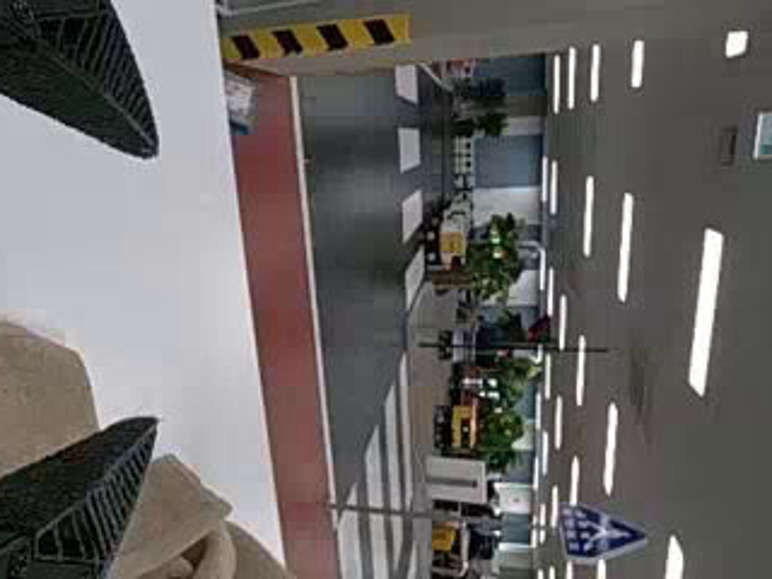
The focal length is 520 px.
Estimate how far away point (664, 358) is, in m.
4.857
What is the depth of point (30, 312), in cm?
37.1
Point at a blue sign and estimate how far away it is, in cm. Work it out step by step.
Location: (599, 536)
Endpoints: (560, 534), (645, 534)
Apparent span = 645 - 560 = 85 px
Actual span ≈ 49.6 cm
Depth = focal length × actual span / apparent span = 520 × 49.6 / 85 = 303.4 cm
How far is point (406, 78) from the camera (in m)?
7.215
